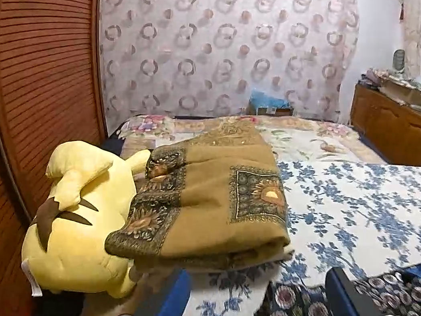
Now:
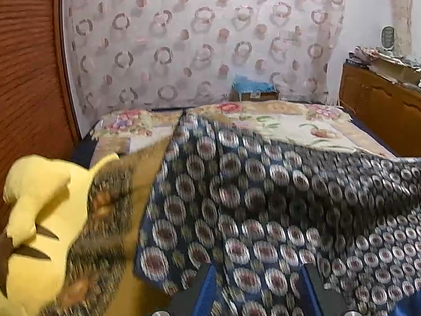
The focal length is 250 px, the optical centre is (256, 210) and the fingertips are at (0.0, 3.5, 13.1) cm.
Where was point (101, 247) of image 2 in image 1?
[163, 196]
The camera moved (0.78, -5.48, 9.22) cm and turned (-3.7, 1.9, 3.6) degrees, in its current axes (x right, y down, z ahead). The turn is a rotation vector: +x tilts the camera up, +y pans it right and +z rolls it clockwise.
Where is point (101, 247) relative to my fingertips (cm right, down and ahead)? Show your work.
Same point in image 1: (163, 196)
Lens distortion: too large to triangulate
Depth ≈ 16.9 cm
Right of the camera ≈ -12.3 cm
Down from the camera ≈ 2.9 cm
From the fingertips = (right, down, depth) - fingertips = (-12.3, 2.9, 16.9) - (0.0, 3.5, 13.1) = (-12.3, -0.6, 3.8) cm
Between the fingers? no
